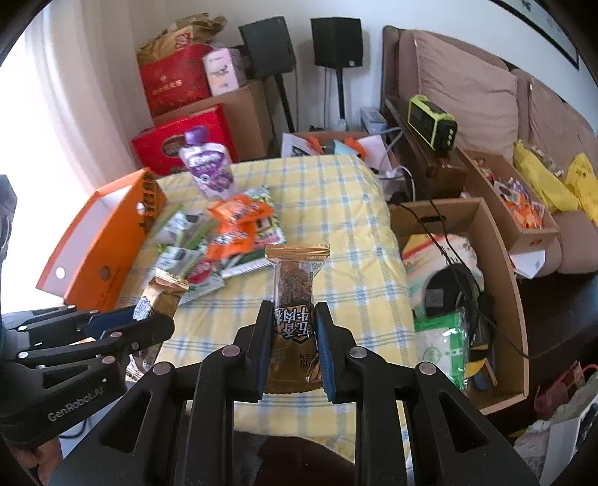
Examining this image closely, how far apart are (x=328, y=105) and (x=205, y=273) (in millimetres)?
985

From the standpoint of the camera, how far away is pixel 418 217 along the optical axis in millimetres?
406

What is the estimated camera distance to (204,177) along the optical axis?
0.304 m

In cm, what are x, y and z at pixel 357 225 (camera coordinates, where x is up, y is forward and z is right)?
(2.7, 26.1, 7.5)

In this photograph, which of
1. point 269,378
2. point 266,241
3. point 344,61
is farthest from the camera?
point 344,61

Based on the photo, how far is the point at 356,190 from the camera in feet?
0.991

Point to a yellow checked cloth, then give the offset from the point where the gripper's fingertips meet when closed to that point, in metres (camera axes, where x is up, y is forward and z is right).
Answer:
(336, 209), offset (0.086, 0.155, 0.053)

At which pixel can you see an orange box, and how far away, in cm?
(108, 239), 22.2 cm

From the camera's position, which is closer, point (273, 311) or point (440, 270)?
point (273, 311)

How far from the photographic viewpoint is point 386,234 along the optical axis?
248 mm

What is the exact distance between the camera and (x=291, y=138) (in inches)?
27.23

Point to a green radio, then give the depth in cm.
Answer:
[431,121], 36.8 cm

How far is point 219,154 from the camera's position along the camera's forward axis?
0.902 ft

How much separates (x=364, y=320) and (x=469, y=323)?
27.4 cm

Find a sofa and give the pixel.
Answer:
[485,82]

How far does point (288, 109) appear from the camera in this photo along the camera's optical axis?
78.5cm

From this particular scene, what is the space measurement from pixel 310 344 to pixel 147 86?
0.866 meters

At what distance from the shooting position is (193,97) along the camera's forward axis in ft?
1.880

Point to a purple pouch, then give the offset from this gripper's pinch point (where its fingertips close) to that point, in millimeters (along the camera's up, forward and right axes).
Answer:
(209, 168), offset (149, 166, -120)

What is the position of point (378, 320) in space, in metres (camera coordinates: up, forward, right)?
(-0.064, 0.187, 0.075)

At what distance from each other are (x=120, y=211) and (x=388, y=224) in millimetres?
350

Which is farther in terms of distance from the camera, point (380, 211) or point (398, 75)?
point (398, 75)
